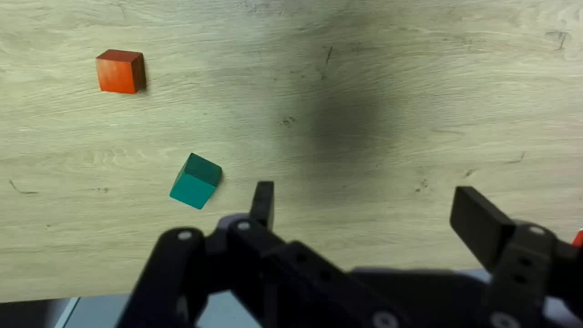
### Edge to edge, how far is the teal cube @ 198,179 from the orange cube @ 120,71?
approx. 11.1 cm

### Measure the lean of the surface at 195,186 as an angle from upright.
approx. 75 deg

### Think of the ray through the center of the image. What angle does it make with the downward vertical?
approx. 34 deg

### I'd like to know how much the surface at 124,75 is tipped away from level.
approx. 1 deg

